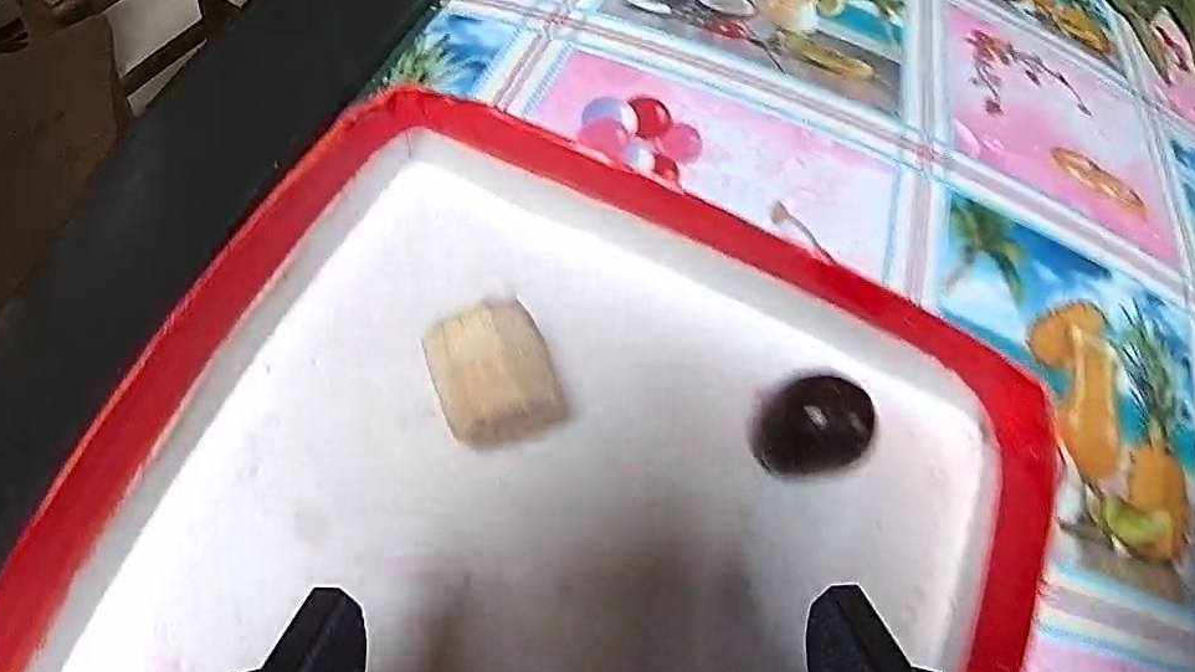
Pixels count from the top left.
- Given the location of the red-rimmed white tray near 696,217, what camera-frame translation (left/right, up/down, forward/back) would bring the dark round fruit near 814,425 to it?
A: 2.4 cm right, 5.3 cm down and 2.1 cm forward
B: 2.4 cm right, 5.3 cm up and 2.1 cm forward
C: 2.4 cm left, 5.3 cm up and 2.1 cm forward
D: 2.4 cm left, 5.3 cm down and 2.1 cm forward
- C
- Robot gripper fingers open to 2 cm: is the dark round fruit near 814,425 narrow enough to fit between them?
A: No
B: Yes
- A
